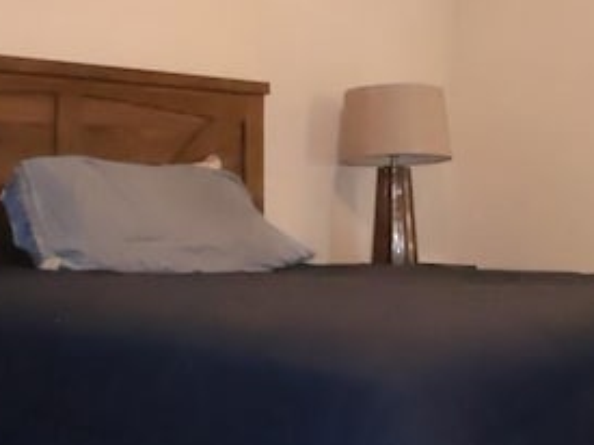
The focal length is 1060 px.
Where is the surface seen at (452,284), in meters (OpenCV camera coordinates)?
(0.35, 0.14, 2.42)

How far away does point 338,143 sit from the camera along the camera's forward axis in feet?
13.3

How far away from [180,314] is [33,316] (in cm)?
32

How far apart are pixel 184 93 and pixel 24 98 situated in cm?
59

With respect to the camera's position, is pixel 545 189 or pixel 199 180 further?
pixel 545 189

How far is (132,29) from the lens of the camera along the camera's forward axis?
344 centimetres

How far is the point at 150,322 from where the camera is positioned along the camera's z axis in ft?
6.01

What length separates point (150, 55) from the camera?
349 centimetres

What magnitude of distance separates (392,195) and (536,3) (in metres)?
1.13

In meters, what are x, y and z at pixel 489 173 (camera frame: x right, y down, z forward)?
(0.82, -0.21, 4.48)

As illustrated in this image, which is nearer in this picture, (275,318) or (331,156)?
(275,318)

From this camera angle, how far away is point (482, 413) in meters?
1.45

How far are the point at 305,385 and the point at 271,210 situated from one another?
7.88 ft

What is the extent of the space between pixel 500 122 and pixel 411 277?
6.48 ft

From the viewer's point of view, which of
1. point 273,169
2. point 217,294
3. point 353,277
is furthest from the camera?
point 273,169

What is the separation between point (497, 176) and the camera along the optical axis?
445 centimetres

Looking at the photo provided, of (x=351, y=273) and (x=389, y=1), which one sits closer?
(x=351, y=273)

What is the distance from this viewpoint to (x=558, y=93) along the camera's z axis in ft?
13.9

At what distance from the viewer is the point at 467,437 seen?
1414mm

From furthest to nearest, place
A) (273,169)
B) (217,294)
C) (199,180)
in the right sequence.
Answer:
(273,169) → (199,180) → (217,294)

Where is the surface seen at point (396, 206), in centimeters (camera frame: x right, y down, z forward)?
(36, -6, 384)

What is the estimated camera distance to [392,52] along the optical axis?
4.29 meters

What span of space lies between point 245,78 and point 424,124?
66cm
